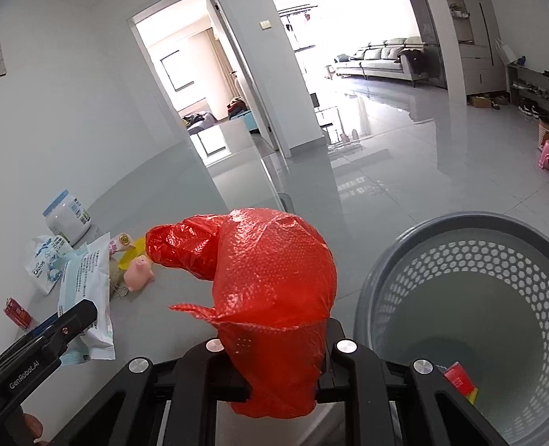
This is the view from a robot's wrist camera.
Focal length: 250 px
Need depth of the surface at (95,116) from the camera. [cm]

~139.8 cm

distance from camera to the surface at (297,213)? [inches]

~65.0 in

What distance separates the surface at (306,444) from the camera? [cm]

~11.3 cm

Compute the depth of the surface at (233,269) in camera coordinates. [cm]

~9.1 cm

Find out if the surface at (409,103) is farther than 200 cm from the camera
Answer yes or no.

yes

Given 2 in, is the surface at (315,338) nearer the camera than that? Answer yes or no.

no

